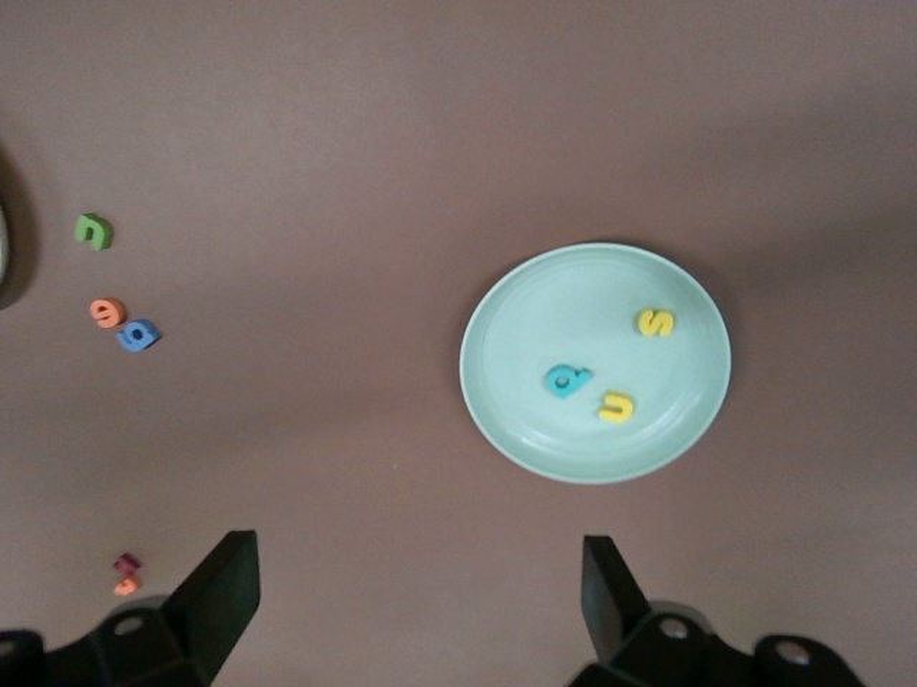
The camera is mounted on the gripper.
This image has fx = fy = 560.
**How do I reposition the tool tip sideways and up or down so it's aimed at the blue plate at column 568, row 307?
Options: left by 9.3cm and up by 5.9cm | left by 9.3cm and down by 5.9cm | right by 9.3cm and up by 5.9cm | right by 9.3cm and down by 5.9cm**
right by 9.3cm and up by 5.9cm

**How far must you still advance to be level with the blue plate at column 568, row 307?
Options: 12.5cm | 26.2cm**
26.2cm

